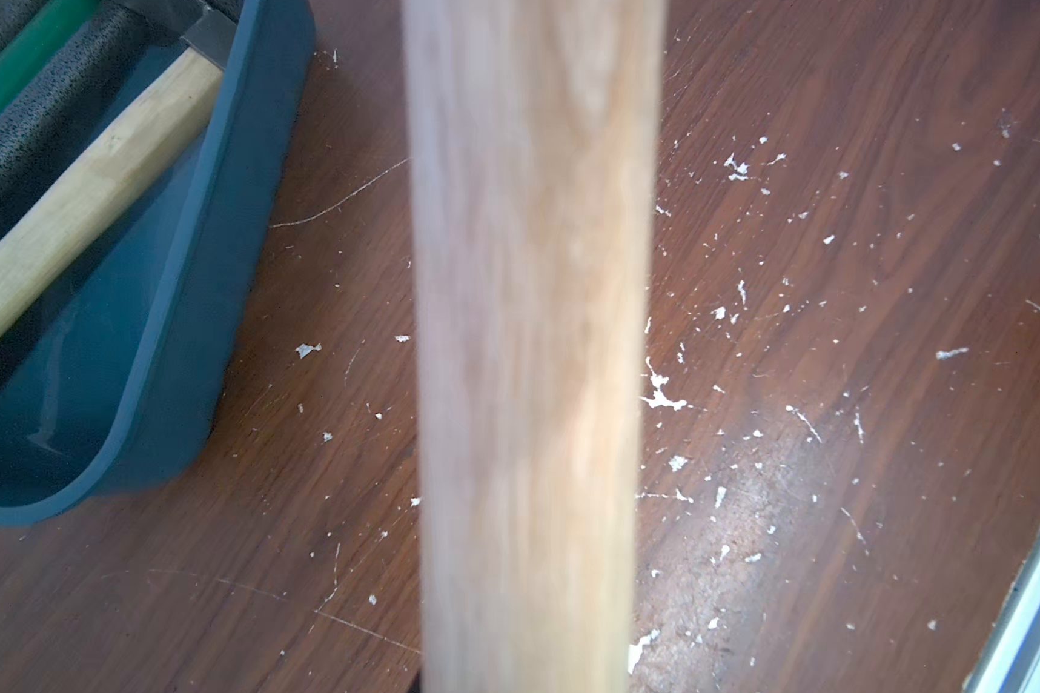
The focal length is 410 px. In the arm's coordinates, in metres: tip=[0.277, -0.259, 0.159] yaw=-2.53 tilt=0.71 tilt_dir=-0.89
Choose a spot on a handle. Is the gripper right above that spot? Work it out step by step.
Handle: pixel (129, 154)
Spot straight below the gripper: (522, 546)
Error right in the image ~ -0.213 m
Error up in the image ~ 0.198 m
Image right, in the arm's axes = (cos(yaw), sin(yaw)) = (cos(-2.53), sin(-2.53)) = (-0.819, -0.574)
Image up, in the arm's axes = (-sin(yaw), cos(yaw)) = (0.574, -0.819)
Move = error right * image right + error up * image up = -0.213 * (-0.819, -0.574) + 0.198 * (0.574, -0.819) = (0.288, -0.040) m
Target = tip + move = (0.277, -0.259) + (0.288, -0.040) = (0.565, -0.299) m
Distance to move = sqrt(0.288**2 + (-0.040)**2) = 0.291 m
Lined up (within 0.02 m)? 0.291 >= 0.02, so no
